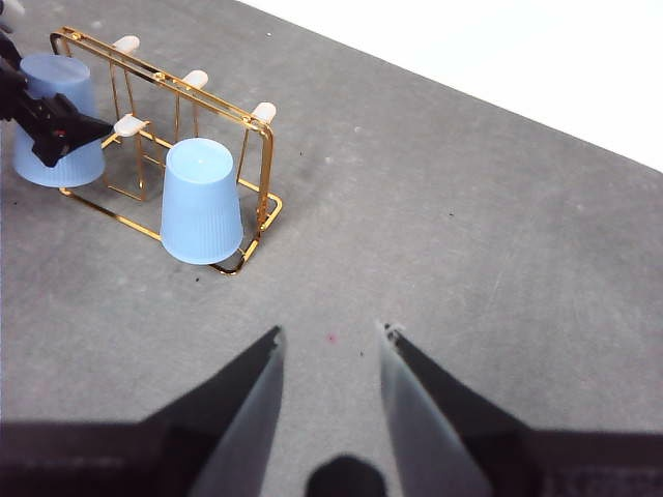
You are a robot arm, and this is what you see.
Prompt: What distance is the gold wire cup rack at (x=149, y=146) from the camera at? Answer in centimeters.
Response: 59

